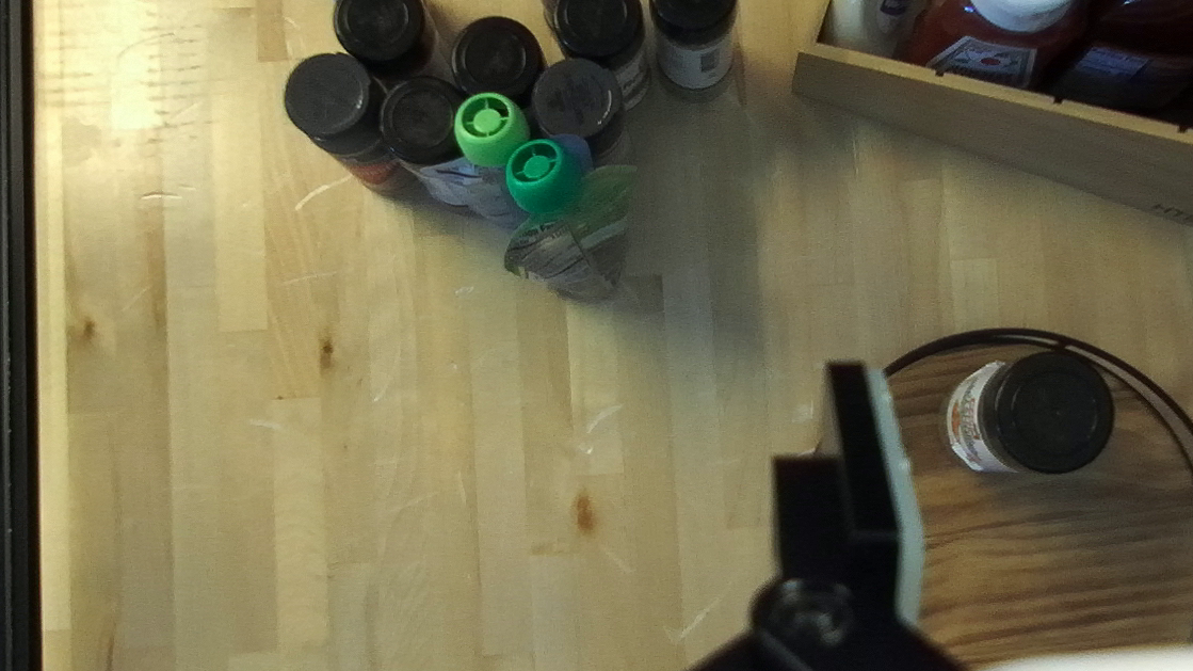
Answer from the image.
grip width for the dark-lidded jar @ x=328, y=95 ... 4 cm
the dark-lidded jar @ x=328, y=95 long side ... 8 cm
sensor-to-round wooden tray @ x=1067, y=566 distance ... 62 cm
